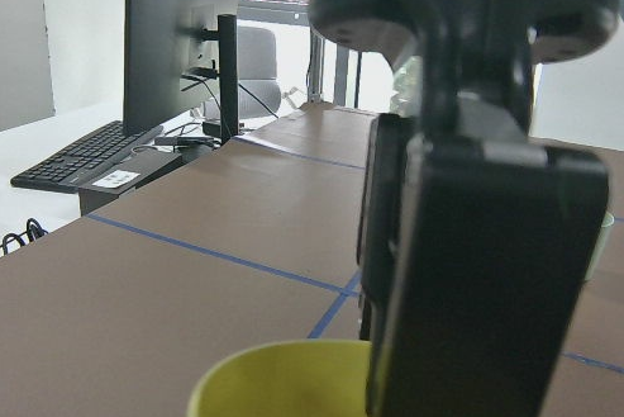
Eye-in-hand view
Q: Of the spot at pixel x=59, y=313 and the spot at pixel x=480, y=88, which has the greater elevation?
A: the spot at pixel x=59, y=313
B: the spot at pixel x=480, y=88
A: B
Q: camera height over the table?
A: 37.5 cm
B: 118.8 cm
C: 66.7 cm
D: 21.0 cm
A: A
